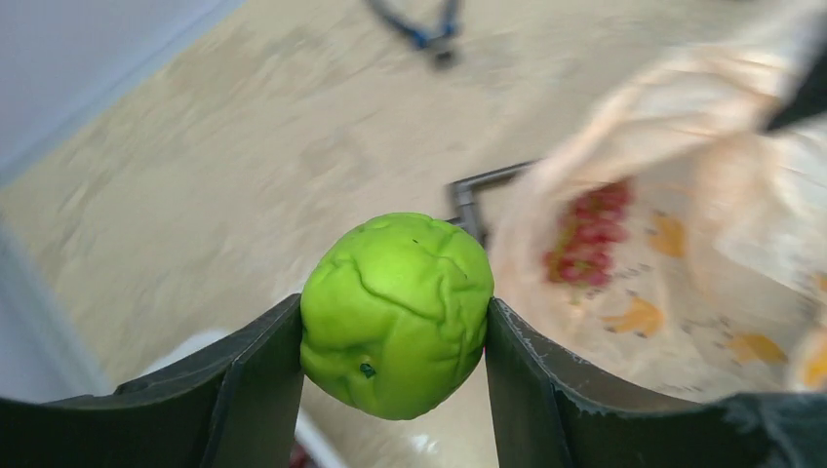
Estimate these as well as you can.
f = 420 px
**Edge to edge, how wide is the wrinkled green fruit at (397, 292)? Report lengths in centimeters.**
5.6 centimetres

